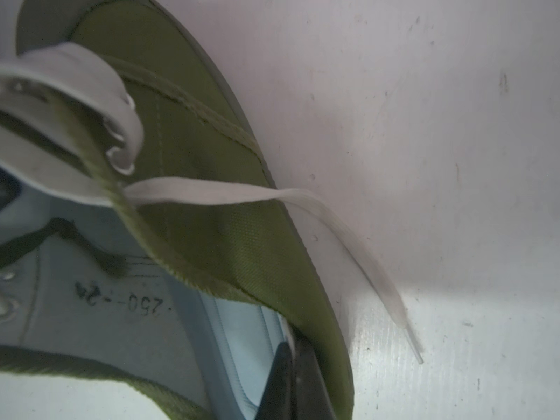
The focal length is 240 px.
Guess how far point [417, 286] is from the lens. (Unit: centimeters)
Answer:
approx. 12.6 centimeters
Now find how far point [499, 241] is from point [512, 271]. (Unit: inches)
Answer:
approx. 0.6 inches
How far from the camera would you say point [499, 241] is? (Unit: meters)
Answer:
approx. 0.118 meters
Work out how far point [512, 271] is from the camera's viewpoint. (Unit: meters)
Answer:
approx. 0.117 meters
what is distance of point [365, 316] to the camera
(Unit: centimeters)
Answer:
approx. 13.3 centimeters
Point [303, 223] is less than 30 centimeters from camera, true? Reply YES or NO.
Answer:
YES
